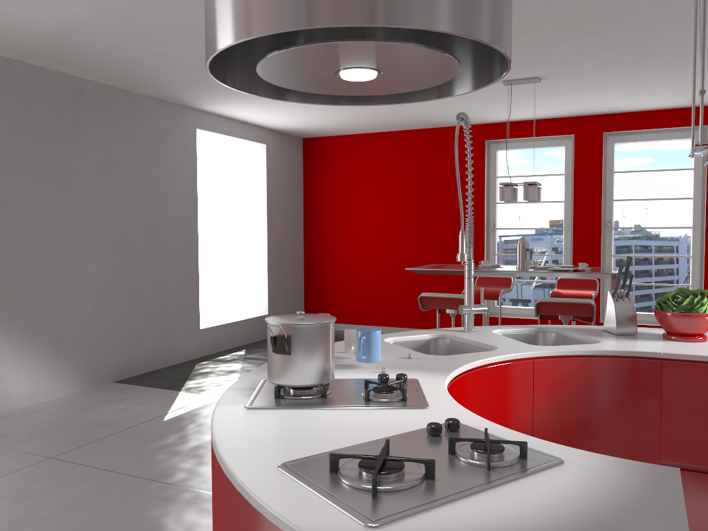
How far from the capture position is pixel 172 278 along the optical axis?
6090 mm

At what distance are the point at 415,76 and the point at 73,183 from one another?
4391 mm

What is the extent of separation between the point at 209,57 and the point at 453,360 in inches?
50.6

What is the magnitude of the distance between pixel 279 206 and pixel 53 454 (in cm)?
468

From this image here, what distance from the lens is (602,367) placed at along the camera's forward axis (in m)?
2.24

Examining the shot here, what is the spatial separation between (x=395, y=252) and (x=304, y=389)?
6305mm

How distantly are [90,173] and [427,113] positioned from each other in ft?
11.4

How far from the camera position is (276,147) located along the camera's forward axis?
7754mm

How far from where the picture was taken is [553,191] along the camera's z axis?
7112 mm

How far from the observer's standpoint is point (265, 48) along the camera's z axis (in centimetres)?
154

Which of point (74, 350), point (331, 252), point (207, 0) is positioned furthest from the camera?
point (331, 252)

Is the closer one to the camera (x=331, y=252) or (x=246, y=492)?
(x=246, y=492)

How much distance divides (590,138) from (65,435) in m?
5.87

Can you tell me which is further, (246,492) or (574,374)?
(574,374)

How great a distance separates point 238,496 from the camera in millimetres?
1069

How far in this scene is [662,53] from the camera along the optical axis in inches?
175

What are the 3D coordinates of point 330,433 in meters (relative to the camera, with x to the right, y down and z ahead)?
(-0.05, 0.36, 1.32)

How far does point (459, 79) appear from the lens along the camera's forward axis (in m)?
1.52

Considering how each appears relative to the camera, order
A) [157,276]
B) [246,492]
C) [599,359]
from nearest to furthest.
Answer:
[246,492], [599,359], [157,276]

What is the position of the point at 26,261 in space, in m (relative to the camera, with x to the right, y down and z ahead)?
(-2.48, -0.03, 4.64)

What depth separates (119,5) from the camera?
3.47 m

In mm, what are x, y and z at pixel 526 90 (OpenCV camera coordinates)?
(1570, -1595, 5580)

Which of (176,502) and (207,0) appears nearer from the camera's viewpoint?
(207,0)
